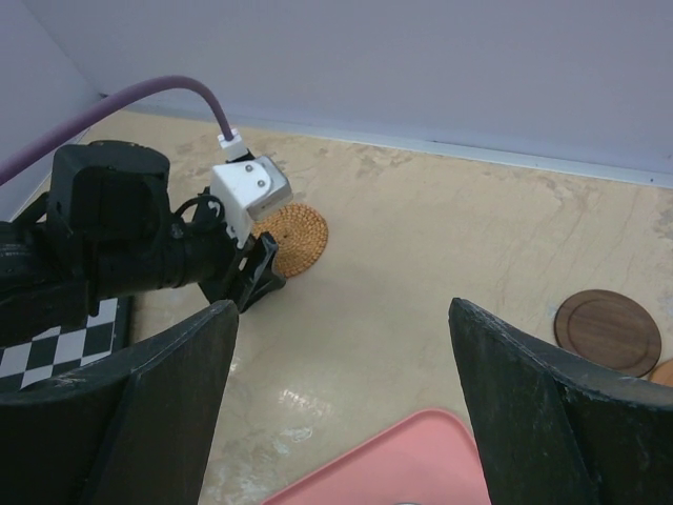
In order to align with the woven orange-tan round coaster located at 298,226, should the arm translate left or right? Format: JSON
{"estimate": "left"}
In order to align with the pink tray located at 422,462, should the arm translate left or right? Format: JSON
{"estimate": "right"}
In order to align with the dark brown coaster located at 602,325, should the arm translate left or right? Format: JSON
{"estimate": "right"}
